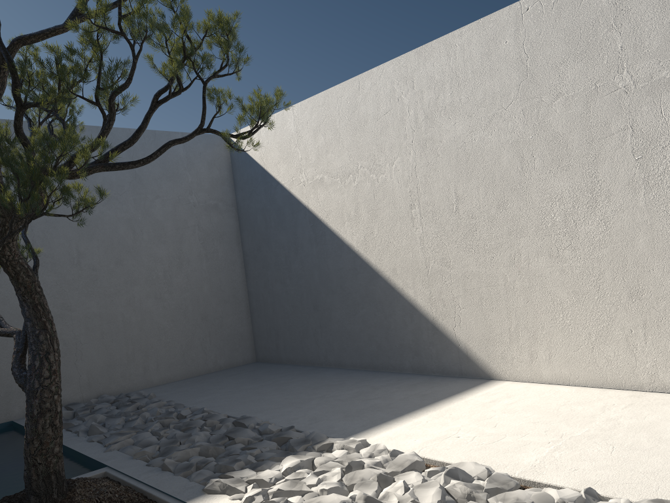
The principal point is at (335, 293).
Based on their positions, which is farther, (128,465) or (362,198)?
(362,198)

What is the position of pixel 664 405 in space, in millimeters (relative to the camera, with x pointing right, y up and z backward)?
(1951, -664, -3428)

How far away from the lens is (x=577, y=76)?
386 centimetres

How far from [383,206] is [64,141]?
3.50 m

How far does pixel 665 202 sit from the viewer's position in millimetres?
3564

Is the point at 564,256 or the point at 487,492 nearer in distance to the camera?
the point at 487,492

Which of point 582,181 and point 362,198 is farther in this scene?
point 362,198

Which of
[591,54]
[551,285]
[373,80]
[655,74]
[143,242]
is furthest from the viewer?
[143,242]

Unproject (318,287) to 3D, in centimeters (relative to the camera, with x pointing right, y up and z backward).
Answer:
(-17, 6, -606)

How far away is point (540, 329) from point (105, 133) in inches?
129

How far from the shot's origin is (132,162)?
241 centimetres

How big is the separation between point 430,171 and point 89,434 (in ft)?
11.2

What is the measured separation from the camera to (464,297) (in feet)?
15.5

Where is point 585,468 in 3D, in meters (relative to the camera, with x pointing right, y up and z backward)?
(1.15, -0.80, -2.64)

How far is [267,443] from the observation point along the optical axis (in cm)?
350

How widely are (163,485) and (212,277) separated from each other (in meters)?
3.88

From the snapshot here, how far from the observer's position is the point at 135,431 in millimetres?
4281

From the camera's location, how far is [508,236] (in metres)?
4.37

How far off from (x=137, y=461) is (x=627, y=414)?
2.95 m

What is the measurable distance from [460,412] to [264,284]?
3496 mm

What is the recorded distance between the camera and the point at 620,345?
3.87 meters

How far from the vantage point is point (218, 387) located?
5697mm

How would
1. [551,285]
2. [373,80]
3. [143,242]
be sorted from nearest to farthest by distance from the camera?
1. [551,285]
2. [373,80]
3. [143,242]
